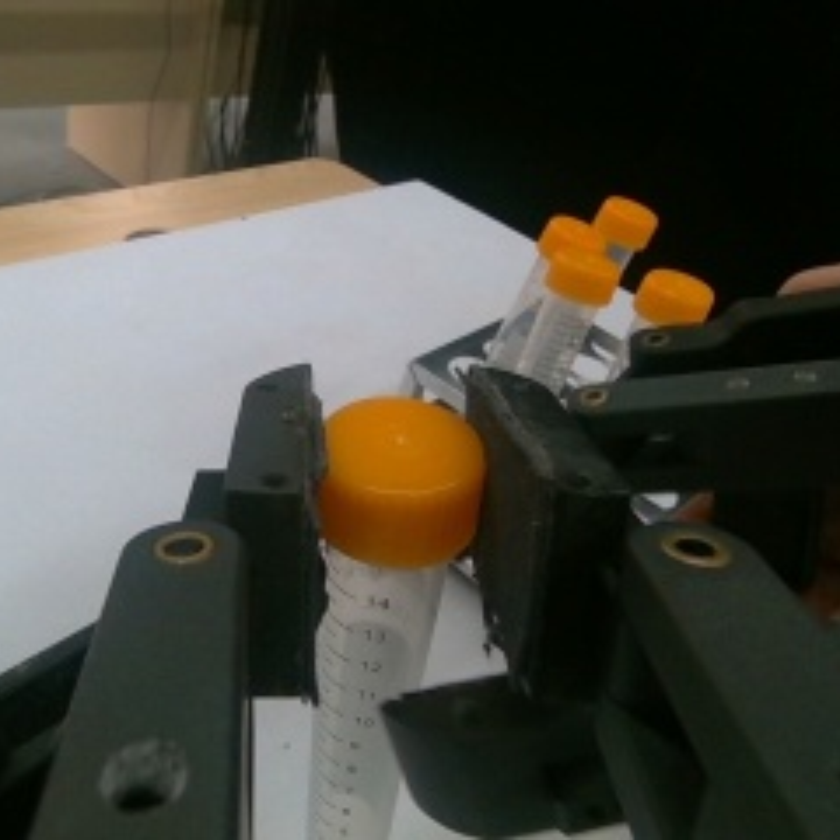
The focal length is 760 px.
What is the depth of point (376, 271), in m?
0.484
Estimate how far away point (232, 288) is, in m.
0.431
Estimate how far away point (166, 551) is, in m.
0.070
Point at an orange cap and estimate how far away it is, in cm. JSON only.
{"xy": [404, 477], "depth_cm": 8.2}
